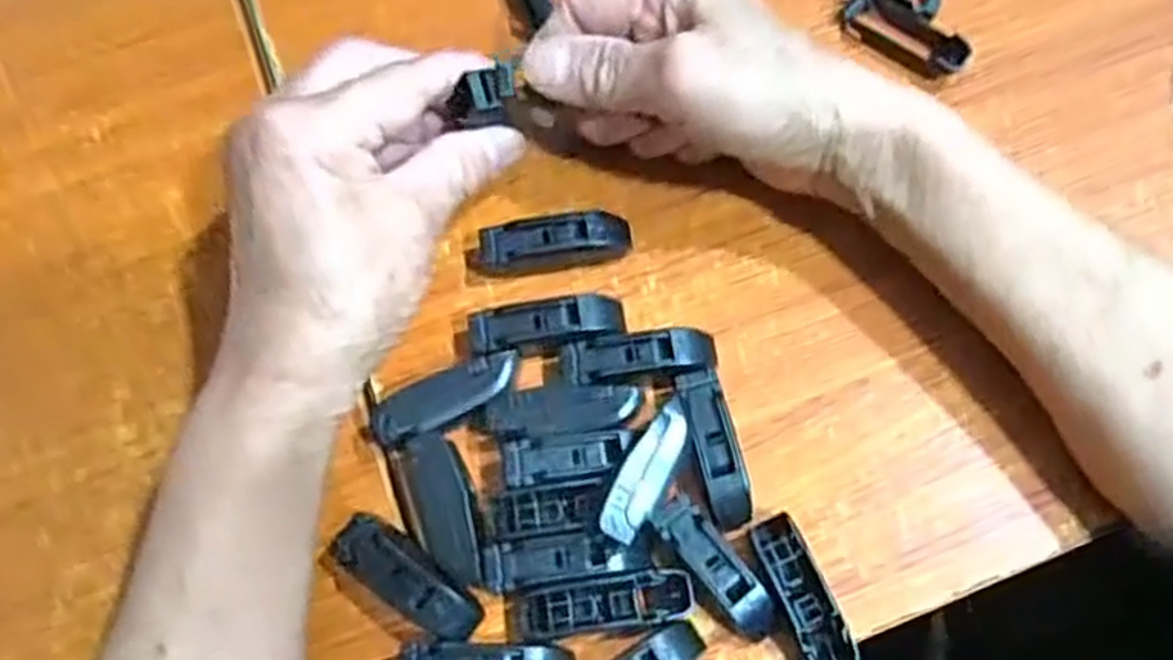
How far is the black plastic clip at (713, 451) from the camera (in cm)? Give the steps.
Edge pixels: (693, 373), (738, 529)
Physical size: about 5.7 cm
Size in the image = sqrt((738 - 693)^2 + (529 - 373)^2) = 162 px
Focal length: about 930 px
Distance from the camera = focal length * physical size / size in the image = 930 * 5.7 / 162 = 32.7 cm
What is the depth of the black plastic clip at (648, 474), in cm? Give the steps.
Edge pixels: (682, 411), (607, 537)
Physical size: about 4.9 cm
Size in the image = sqrt((682 - 607)^2 + (537 - 411)^2) = 147 px
Distance from the camera = focal length * physical size / size in the image = 930 * 4.9 / 147 = 31.0 cm
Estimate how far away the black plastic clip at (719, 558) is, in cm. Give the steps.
Edge pixels: (661, 505), (769, 635)
Physical size: about 5.8 cm
Size in the image = sqrt((769 - 661)^2 + (635 - 505)^2) = 169 px
Distance from the camera = focal length * physical size / size in the image = 930 * 5.8 / 169 = 31.9 cm
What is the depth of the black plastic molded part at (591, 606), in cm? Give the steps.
Edge pixels: (511, 624), (693, 592)
Physical size: about 6.2 cm
Size in the image = sqrt((693 - 511)^2 + (624 - 592)^2) = 185 px
Distance from the camera = focal length * physical size / size in the image = 930 * 6.2 / 185 = 31.2 cm
